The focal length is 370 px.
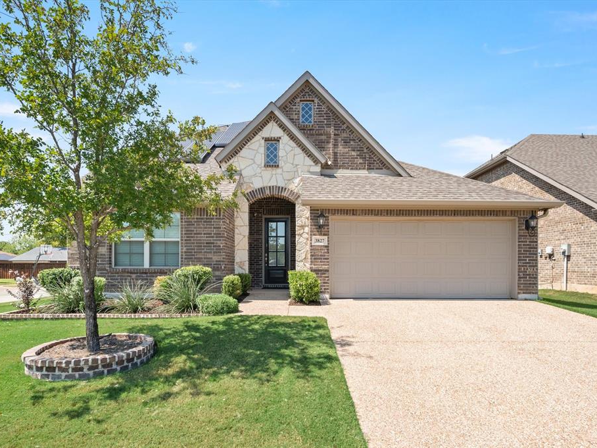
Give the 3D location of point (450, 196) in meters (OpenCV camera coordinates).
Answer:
(4.45, -0.81, 10.77)

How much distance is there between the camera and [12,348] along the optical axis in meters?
6.07

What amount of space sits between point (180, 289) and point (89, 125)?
184 inches

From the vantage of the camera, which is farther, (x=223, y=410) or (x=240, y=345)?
(x=240, y=345)

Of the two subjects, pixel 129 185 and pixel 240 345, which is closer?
pixel 129 185

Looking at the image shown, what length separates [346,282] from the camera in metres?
10.7

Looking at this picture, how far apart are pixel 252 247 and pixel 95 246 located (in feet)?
27.1

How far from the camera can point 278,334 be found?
6.67 metres

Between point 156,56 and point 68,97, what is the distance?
1429 millimetres

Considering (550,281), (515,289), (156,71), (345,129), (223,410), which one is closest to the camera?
(223,410)

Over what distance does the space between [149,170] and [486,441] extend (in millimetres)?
5310

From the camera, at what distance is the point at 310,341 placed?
629cm

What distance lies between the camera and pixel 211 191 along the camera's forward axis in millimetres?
8138

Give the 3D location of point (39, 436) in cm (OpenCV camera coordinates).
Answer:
(-256, 210, 361)

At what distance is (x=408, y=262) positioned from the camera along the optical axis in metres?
10.8

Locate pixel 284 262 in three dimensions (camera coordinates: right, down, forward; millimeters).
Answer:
(-539, 1482, 13966)

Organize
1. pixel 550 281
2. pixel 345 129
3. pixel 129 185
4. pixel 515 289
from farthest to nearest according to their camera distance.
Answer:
pixel 550 281
pixel 345 129
pixel 515 289
pixel 129 185

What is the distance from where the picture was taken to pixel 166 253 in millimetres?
11049

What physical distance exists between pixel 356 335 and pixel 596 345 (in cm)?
411

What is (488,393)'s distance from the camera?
4.44 meters

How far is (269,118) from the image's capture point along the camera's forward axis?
1193cm

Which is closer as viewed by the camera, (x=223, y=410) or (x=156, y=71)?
(x=223, y=410)

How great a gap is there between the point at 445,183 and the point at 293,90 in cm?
631
